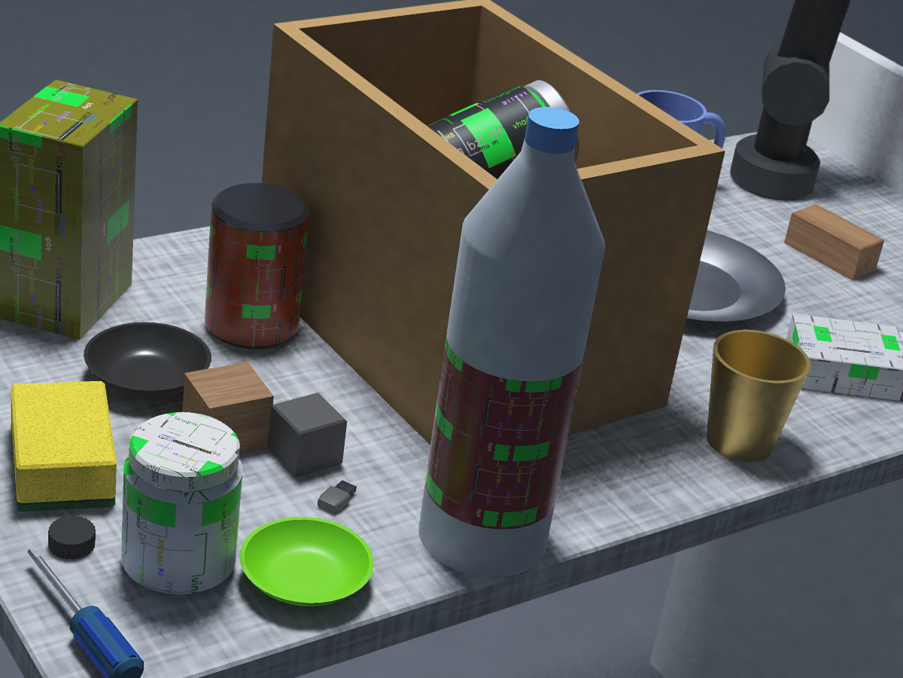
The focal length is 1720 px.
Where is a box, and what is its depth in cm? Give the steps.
Position in the image: (66, 207)
Opposite edges: (61, 335), (69, 83)
Apparent size = sqrt((69 - 61)**2 + (335 - 83)**2) = 252 px
Actual size ~ 19.1 cm
Distance from the camera = focal length * actual size / apparent size = 1720 * 19.1 / 252 = 130.4 cm
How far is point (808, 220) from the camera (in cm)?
157.2
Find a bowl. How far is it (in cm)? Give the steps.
Position in the image: (145, 358)
Opposite edges: (84, 360), (211, 360)
Apparent size = 211 - 84 = 127 px
Actual size ~ 9.2 cm
Distance from the camera = focal length * actual size / apparent size = 1720 * 9.2 / 127 = 124.6 cm
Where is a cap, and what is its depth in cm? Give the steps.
Position in the image: (71, 537)
Opposite edges: (48, 537), (95, 537)
Apparent size = 95 - 48 = 47 px
Actual size ~ 2.9 cm
Distance from the camera = focal length * actual size / apparent size = 1720 * 2.9 / 47 = 106.1 cm
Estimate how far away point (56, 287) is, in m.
1.29
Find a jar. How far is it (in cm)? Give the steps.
Position in the image: (181, 503)
Opposite edges: (174, 594), (187, 412)
Apparent size = sqrt((187 - 174)**2 + (594 - 412)**2) = 182 px
Actual size ~ 11.4 cm
Distance from the camera = focal length * actual size / apparent size = 1720 * 11.4 / 182 = 107.7 cm
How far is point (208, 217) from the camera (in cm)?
312.4
